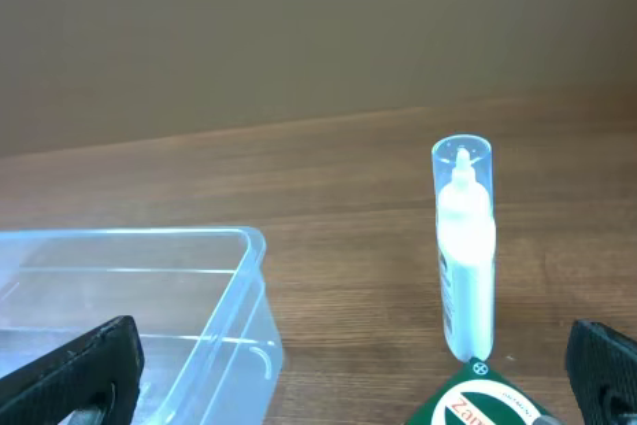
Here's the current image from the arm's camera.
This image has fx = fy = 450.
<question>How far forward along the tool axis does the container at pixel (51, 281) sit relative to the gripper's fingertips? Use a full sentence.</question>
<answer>Along the tool axis, the container at pixel (51, 281) sits beyond the tool tip by 7.2 in.</answer>
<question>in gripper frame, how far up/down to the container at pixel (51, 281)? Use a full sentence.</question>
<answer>The TCP, moving up or down in gripper coordinates to center on the container at pixel (51, 281), needs to go 5.1 in down.</answer>
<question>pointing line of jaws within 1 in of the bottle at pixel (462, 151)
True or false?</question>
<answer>false</answer>
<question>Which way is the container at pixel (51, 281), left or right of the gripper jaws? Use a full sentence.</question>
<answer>With the gripper as reference, the container at pixel (51, 281) sits to the left.</answer>
